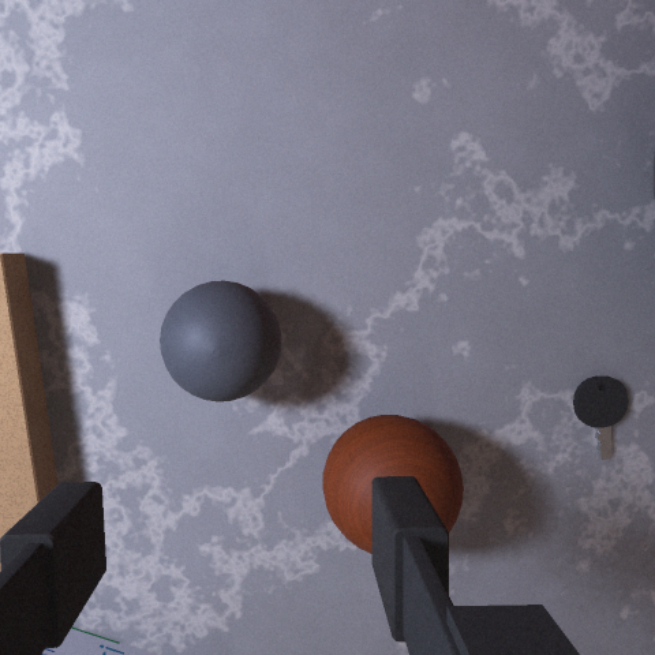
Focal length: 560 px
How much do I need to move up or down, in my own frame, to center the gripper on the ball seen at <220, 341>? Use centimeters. up: 3.0 cm
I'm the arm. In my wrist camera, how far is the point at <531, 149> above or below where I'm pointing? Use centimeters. up: 12.1 cm
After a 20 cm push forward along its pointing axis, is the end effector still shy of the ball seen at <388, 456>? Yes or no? no
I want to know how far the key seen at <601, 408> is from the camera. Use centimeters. 30.3 cm
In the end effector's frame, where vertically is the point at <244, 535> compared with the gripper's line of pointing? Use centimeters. down: 8.5 cm
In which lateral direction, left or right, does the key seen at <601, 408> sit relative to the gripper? right
